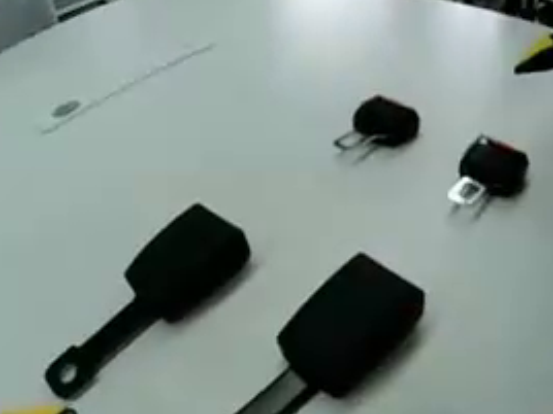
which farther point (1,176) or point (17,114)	point (17,114)
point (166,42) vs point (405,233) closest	point (405,233)
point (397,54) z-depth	53.5 centimetres
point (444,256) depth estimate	28.0 centimetres
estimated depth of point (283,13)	70.6 centimetres
